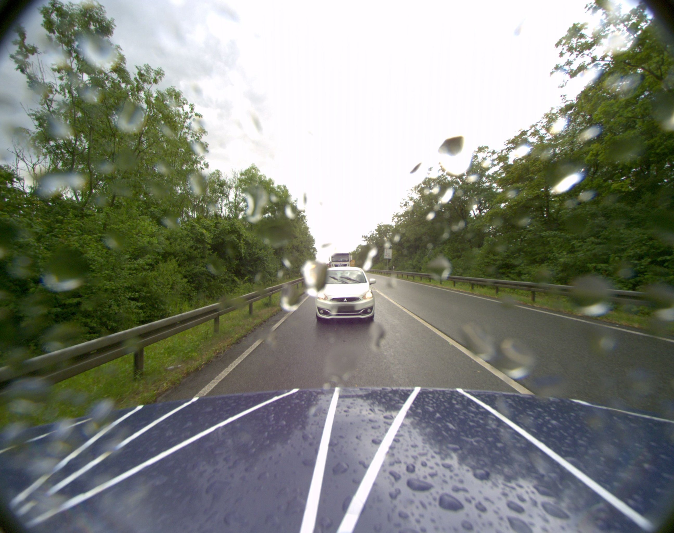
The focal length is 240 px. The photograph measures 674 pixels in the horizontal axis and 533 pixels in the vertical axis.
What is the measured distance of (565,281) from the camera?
10.2 m

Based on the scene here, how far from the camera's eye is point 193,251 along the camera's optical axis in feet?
35.0

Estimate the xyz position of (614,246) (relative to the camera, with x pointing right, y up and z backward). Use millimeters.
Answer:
(9590, 784, -8212)

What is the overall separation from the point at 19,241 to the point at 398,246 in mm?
39638

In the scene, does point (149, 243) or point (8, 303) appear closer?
point (8, 303)

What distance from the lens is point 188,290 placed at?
9.83 m

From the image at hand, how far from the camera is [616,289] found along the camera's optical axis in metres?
7.58

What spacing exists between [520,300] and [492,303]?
6.24 feet

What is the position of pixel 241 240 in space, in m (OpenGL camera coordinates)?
(-5.62, 1.65, -13.72)

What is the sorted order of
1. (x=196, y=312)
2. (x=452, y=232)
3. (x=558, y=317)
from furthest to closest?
1. (x=452, y=232)
2. (x=196, y=312)
3. (x=558, y=317)

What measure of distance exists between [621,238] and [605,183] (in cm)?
423

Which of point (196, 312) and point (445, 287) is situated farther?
point (445, 287)

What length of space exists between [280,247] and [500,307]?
24.3 metres

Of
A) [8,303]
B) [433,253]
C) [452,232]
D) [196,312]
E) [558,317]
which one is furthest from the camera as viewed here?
[452,232]

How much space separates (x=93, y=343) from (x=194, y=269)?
5975 millimetres

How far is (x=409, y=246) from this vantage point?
35.4m

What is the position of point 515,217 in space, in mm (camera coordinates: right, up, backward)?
(10593, 3056, -14135)

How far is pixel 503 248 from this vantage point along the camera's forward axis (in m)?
13.7

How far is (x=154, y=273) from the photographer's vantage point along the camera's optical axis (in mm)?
7992

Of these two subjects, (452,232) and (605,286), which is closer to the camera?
(605,286)

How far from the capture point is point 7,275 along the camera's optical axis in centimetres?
415

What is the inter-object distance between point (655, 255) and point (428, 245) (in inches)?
1001

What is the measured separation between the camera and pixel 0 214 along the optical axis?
19.0 ft
